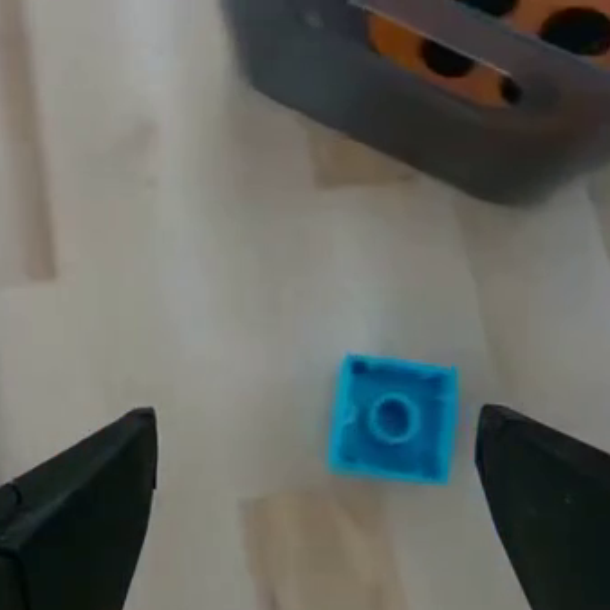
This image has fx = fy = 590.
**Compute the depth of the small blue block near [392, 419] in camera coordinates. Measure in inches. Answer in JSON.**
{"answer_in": 6.4}

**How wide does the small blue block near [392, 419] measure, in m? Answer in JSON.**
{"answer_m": 0.034}

